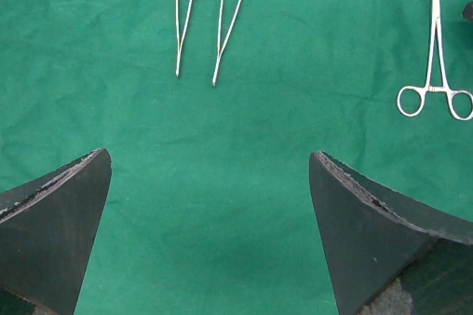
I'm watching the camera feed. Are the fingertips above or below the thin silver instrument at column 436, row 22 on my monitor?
below
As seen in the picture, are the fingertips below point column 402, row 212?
no
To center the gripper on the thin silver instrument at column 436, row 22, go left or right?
right
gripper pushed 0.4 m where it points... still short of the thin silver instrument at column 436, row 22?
no
